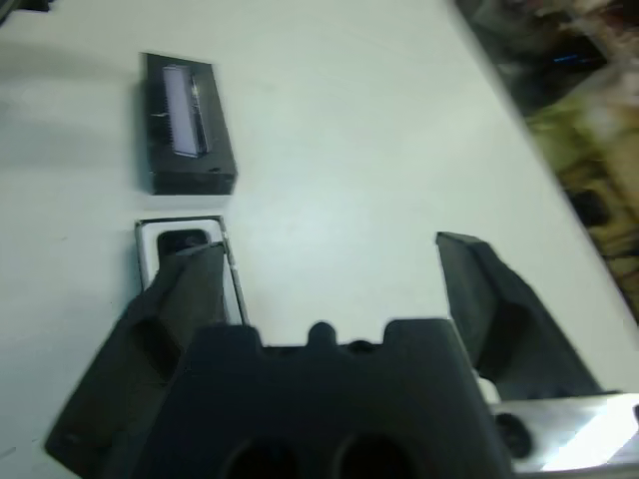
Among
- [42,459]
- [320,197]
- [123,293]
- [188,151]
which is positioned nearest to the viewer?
[42,459]

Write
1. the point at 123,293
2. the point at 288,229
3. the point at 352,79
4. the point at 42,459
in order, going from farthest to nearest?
the point at 352,79
the point at 288,229
the point at 123,293
the point at 42,459

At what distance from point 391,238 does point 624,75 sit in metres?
2.571

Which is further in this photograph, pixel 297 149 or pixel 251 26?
pixel 251 26

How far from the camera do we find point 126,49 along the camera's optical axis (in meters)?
0.245

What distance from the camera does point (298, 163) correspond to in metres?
0.273

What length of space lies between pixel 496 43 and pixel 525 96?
2.647 ft

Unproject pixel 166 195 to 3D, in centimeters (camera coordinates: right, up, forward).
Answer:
(-11.3, 4.2, 20.4)

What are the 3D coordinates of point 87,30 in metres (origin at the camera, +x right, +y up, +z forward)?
(-0.201, 0.188, 0.236)

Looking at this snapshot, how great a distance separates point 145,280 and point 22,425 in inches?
3.23

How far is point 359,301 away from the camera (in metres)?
0.238

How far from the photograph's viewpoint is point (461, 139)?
1.387 feet

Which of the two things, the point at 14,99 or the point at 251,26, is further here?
the point at 251,26

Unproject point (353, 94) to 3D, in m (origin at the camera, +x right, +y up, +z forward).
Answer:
(0.029, 0.195, 0.357)

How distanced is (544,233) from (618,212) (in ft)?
7.449

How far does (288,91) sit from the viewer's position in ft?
1.013

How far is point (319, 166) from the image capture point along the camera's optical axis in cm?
28.3

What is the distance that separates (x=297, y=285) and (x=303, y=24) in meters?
0.352

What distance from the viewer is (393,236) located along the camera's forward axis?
28.6cm

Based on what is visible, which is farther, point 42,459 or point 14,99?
point 14,99

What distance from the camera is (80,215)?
0.178 metres

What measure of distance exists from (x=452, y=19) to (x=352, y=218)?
63.8 centimetres

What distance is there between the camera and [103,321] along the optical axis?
160 millimetres
